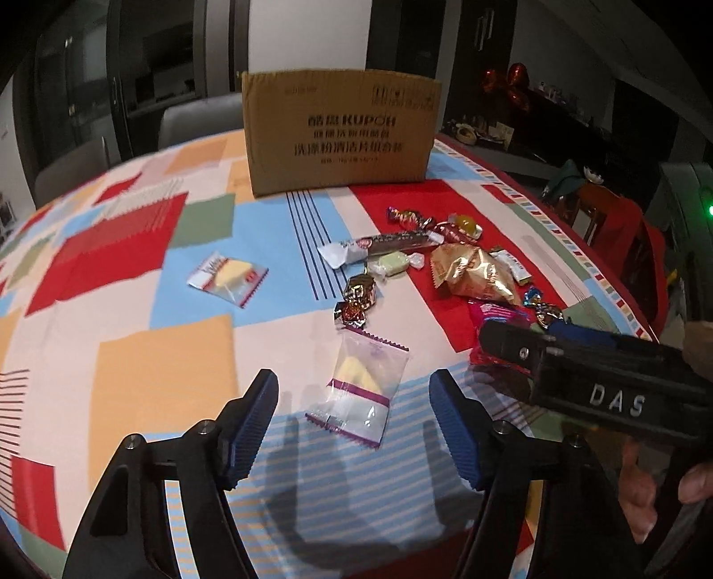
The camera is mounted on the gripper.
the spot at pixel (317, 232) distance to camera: 25.7 cm.
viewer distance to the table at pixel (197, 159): 41.4 cm.
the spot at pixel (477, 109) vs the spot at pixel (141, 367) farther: The spot at pixel (477, 109).
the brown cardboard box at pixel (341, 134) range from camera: 26.7 cm.
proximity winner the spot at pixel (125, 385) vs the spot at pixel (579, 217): The spot at pixel (125, 385).
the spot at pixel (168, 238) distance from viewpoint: 24.3 cm.
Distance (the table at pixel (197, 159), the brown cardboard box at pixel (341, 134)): 33.5 cm.
